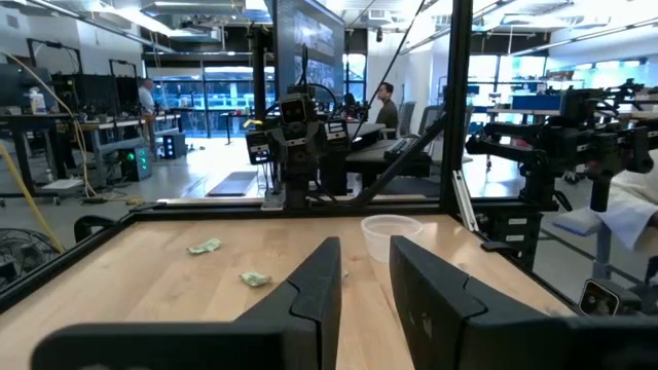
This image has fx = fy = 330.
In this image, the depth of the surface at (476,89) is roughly 483 cm.
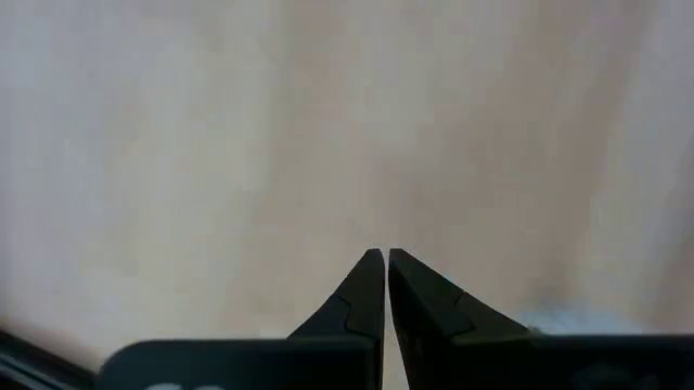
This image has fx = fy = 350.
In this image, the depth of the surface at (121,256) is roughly 30 cm.
